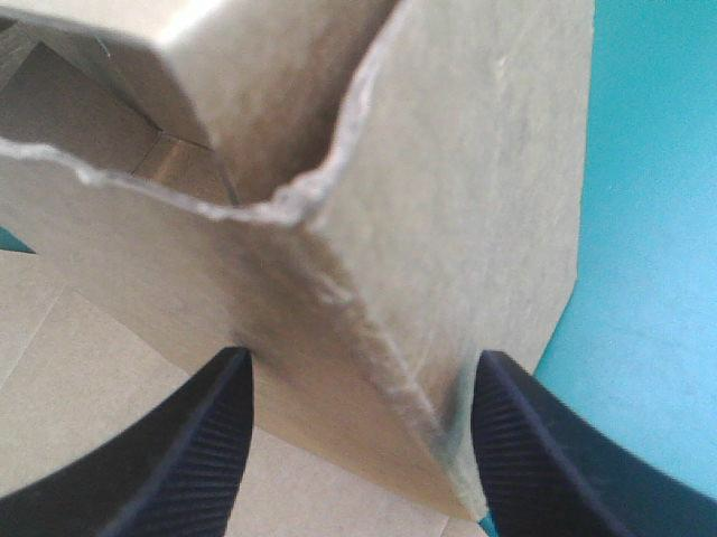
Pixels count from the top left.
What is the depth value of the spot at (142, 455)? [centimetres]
Somewhere near 7.7 cm.

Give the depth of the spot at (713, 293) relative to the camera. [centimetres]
That's 21.2 cm.

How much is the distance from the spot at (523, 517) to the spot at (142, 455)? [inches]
Roughly 2.4 in in a straight line.

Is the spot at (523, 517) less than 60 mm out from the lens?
no

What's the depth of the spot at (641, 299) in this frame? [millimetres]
Somewhere near 221 mm.

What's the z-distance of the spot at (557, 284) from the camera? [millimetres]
Close to 193 mm.

